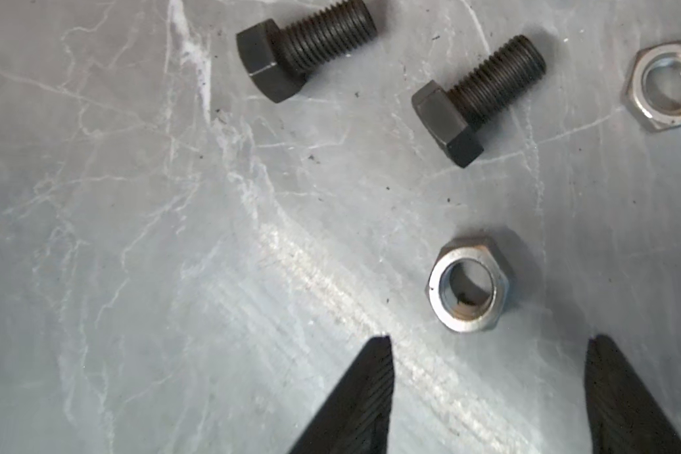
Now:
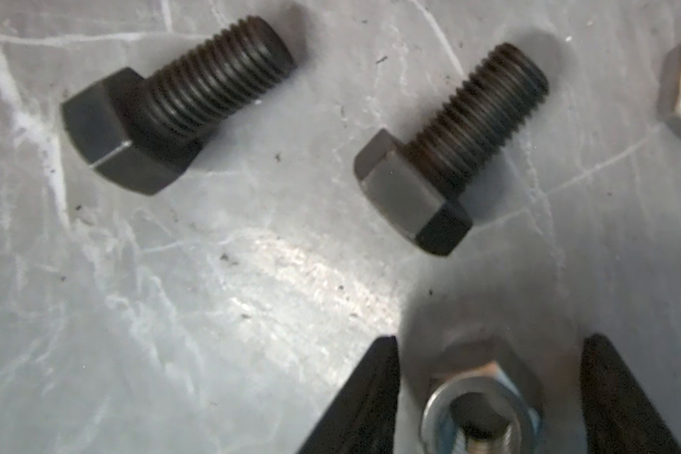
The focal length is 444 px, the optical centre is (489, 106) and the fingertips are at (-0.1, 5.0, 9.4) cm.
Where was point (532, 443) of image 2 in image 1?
[503, 301]
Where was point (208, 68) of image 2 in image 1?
[326, 25]
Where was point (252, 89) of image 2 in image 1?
[350, 44]
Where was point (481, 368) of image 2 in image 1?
[474, 248]
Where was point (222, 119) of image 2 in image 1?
[325, 63]
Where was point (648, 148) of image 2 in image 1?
[611, 122]
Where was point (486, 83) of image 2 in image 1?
[504, 59]
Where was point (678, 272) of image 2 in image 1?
[621, 209]
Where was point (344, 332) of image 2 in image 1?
[387, 218]
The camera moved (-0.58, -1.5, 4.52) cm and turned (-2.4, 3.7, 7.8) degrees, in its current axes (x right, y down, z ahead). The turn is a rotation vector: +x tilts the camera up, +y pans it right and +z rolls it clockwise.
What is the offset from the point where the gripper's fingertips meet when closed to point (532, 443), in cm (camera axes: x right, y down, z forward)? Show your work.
Same point in image 1: (503, 301)
Lens distortion: small
With the camera's turn undone = (503, 301) rotated by (2.4, -3.7, -7.8) degrees = (499, 277)
Parallax in y = 277 - 443 = -166 px
Pixels from centre = 277 - 106 = 171 px
Depth = (focal length · move down - pixels from centre · move ahead) / parallax = (444 · (-1.5) - 171 · 4.52) / (-166) = (-666 - 772.92) / (-166) = -1438.92 / (-166) = 8.7 cm
Right of the camera ≈ 0.8 cm
Down from the camera ≈ 6.2 cm
Offset = (right, down, depth) - fingertips = (0.8, 6.2, 8.7) - (-0.1, 5.0, 9.4) = (0.9, 1.2, -0.7) cm
Between the fingers? yes
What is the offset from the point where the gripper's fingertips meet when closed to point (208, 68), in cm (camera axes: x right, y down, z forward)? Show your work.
Same point in image 1: (326, 25)
Lens distortion: small
With the camera's turn undone = (326, 25) rotated by (2.4, -3.7, -7.8) degrees = (280, 29)
Parallax in x = 280 - 208 = 72 px
Pixels from centre = 280 - 489 = -209 px
Depth = (focal length · move right - pixels from centre · move ahead) / parallax = (444 · (-0.58) - (-209) · 4.52) / 72 = (-257.52 - (-944.68)) / 72 = 687.16 / 72 = 9.5 cm
Right of the camera = (x - centre x) · depth / focal length = (208 - 489) · 9.5 / 444 = -6.0 cm
Down from the camera = (y - centre y) · depth / focal length = (68 - 106) · 9.5 / 444 = -0.8 cm
Offset = (right, down, depth) - fingertips = (-6.0, -0.8, 9.5) - (-0.1, 5.0, 9.4) = (-5.9, -5.8, 0.1) cm
Between the fingers? no
